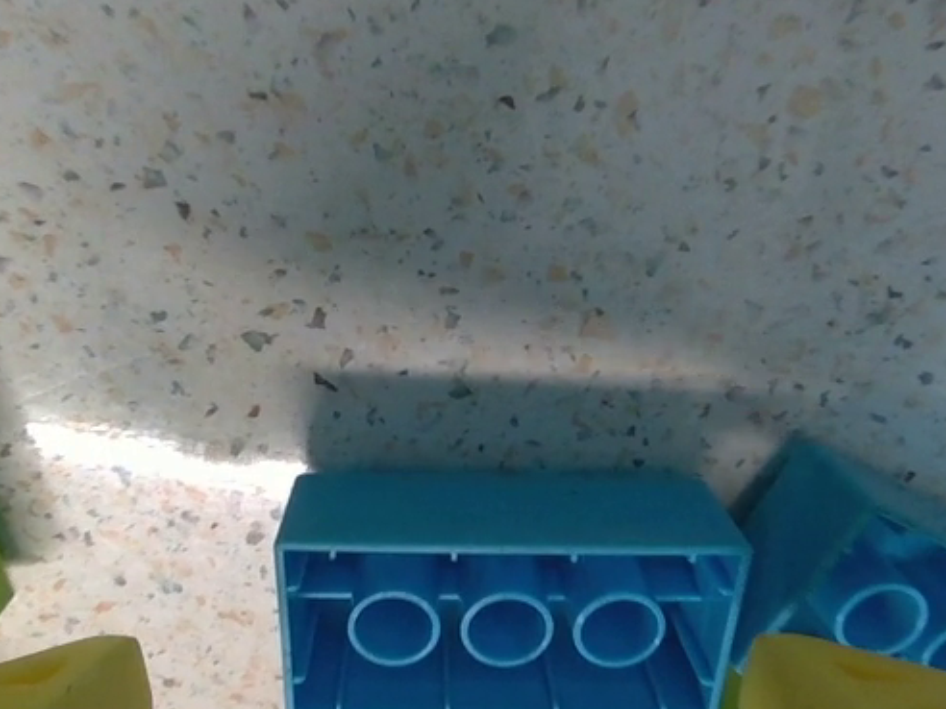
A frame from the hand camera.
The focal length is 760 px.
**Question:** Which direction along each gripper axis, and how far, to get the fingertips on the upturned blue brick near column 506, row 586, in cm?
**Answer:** 0.9 centimeters to the right, 0.2 centimeters up, 1.4 centimeters forward.

